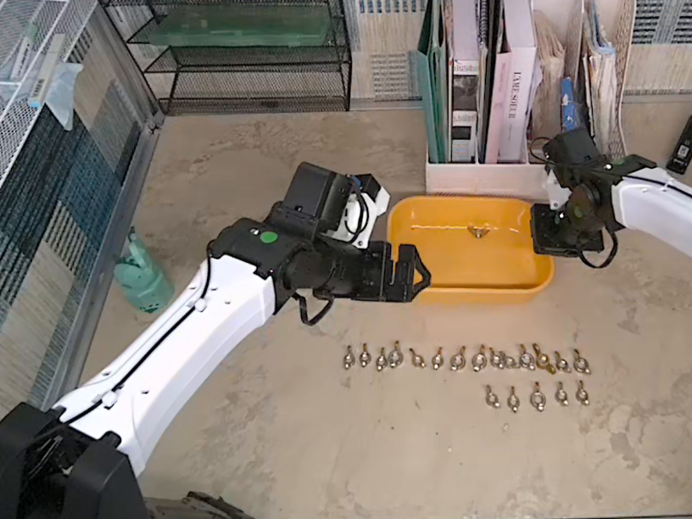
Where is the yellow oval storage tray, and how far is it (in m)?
(477, 242), 1.035 m
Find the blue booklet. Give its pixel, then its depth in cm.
(567, 88), 101.4 cm
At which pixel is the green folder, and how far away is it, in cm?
(432, 54), 86.5 cm
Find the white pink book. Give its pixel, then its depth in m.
(511, 75), 0.968 m
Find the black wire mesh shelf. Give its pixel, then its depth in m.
(283, 45), 0.947 m
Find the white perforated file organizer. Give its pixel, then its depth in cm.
(532, 59), 94.4 cm
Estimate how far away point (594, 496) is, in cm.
80.5
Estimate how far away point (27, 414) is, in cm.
42.7
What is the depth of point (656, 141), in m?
1.169
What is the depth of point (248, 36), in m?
0.957
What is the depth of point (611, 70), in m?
0.967
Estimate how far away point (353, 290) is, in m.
0.719
